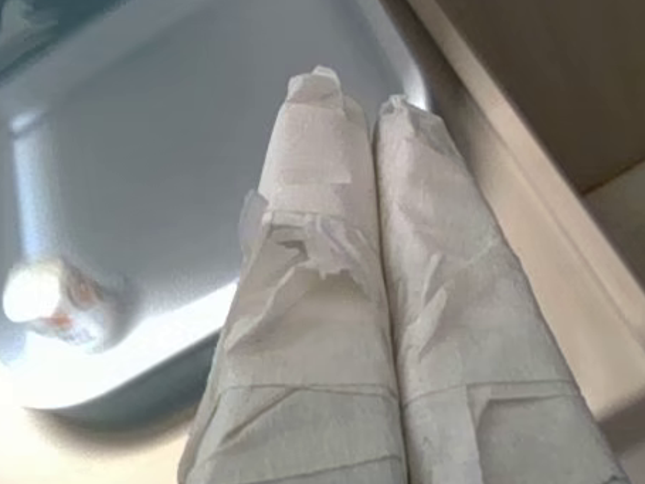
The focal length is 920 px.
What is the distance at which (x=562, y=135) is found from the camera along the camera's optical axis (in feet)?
4.609

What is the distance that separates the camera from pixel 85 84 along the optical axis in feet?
2.535

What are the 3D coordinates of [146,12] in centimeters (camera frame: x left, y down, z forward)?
(14.6, -19.0, 75.2)

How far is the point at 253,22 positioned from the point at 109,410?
0.328 metres

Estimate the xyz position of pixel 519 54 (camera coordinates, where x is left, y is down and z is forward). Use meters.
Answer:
(-0.269, -0.258, 1.274)

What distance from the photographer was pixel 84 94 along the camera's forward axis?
76.9 cm

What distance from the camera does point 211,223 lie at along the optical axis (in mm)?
641

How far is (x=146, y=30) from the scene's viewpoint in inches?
30.01

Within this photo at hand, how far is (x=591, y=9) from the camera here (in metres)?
1.253

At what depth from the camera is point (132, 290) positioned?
0.641 metres

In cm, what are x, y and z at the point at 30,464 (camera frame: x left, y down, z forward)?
(19.0, 14.4, 60.1)

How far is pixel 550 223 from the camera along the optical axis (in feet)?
1.673

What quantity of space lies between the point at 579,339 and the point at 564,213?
72 millimetres

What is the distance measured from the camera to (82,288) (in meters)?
0.604
